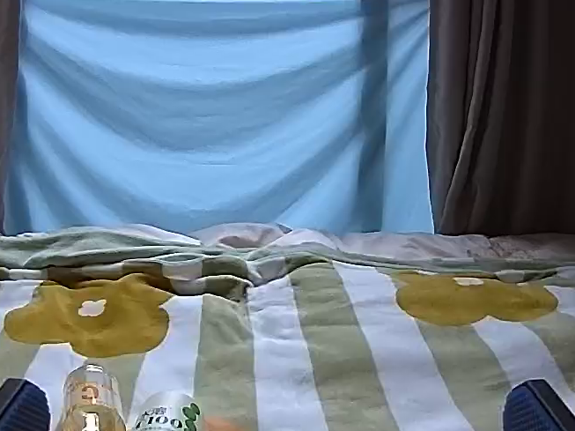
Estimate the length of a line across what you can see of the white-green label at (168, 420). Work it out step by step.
Physical span ≈ 5.9 cm
Opposite edges: (136, 416), (203, 425)
Span in the image = √((203 - 136)² + (425 - 416)²) = 68 px
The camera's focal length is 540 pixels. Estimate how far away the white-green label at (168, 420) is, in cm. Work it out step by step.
Distance = focal length × physical span / span in the image = 540 × 5.9 / 68 = 46.9 cm
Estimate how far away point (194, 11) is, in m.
1.251
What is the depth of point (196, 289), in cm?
82.3
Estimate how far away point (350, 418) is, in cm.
53.5
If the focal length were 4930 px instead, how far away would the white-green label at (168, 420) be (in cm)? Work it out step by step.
Distance = focal length × physical span / span in the image = 4930 × 5.9 / 68 = 427.8 cm
